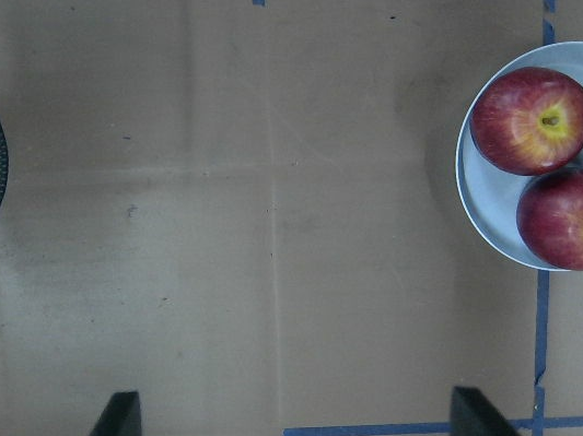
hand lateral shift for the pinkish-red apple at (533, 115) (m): right by 0.179
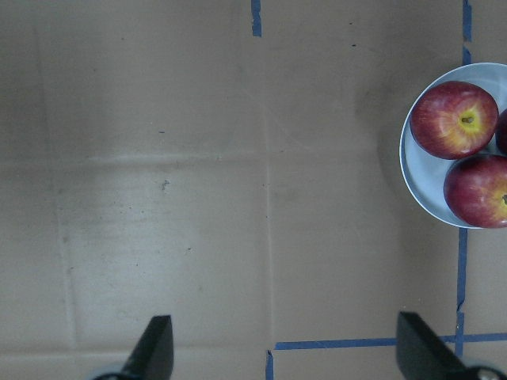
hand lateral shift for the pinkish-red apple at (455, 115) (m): right by 0.178
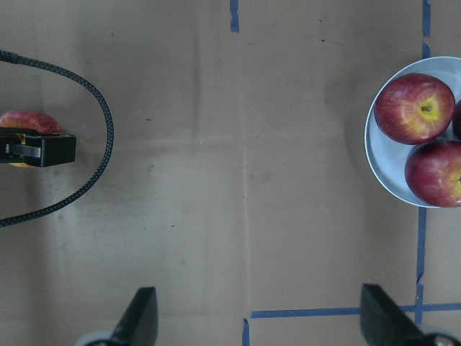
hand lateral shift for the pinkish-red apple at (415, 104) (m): right by 0.179
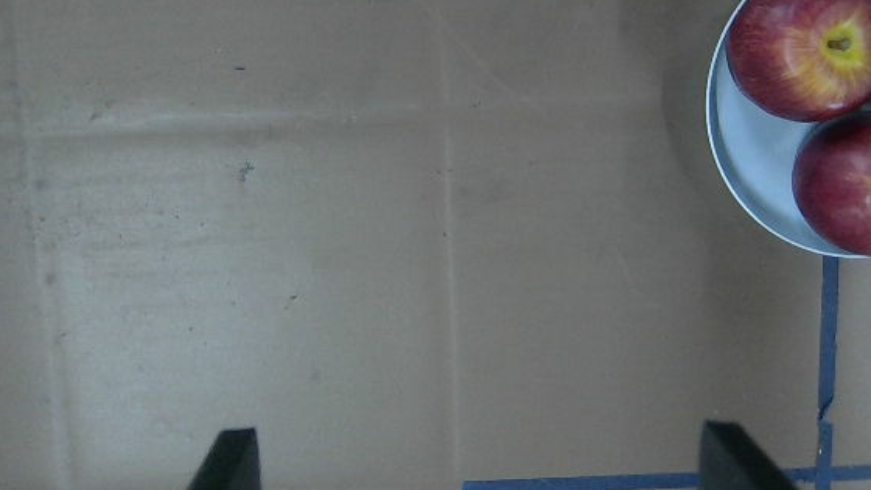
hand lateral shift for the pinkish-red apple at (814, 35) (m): right by 0.178
